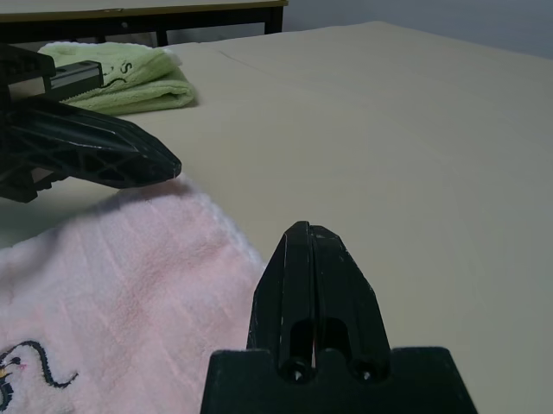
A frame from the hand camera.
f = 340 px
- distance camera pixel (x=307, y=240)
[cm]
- 10.7cm
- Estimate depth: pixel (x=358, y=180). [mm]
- 302mm
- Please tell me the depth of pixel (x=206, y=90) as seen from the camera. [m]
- 0.462m
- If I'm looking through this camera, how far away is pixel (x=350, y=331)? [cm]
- 7.4cm
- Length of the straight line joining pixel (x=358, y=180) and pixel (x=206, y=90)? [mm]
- 268mm
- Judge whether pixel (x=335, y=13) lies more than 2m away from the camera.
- No
